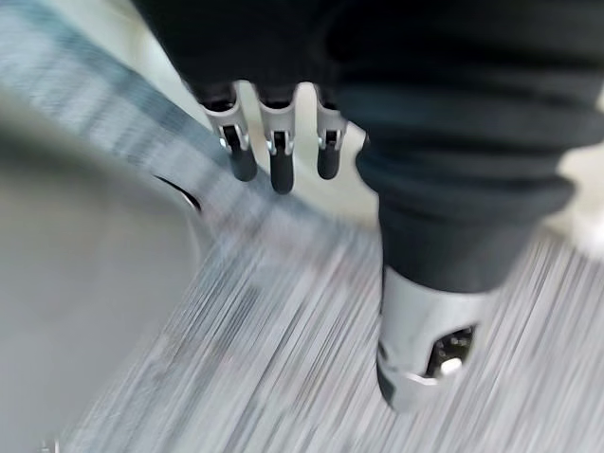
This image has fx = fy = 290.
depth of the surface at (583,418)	0.80 m
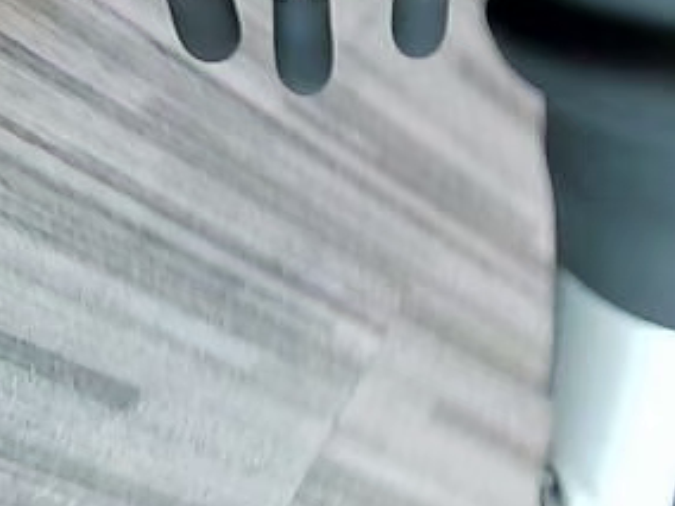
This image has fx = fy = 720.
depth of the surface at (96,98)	0.56 m
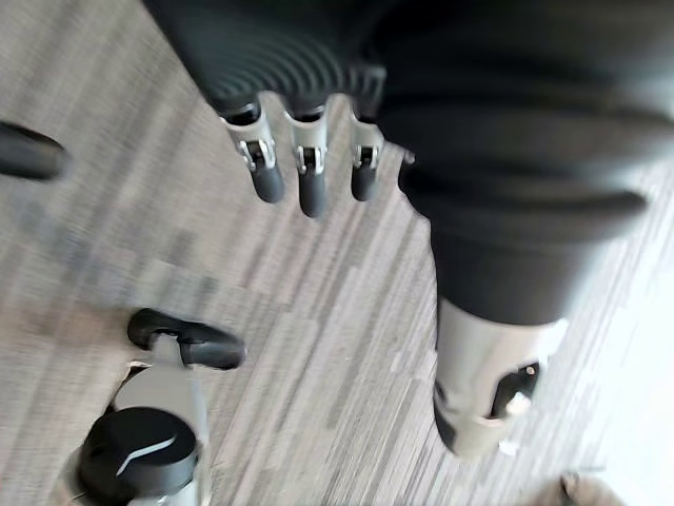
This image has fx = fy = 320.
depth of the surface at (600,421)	1.44 m
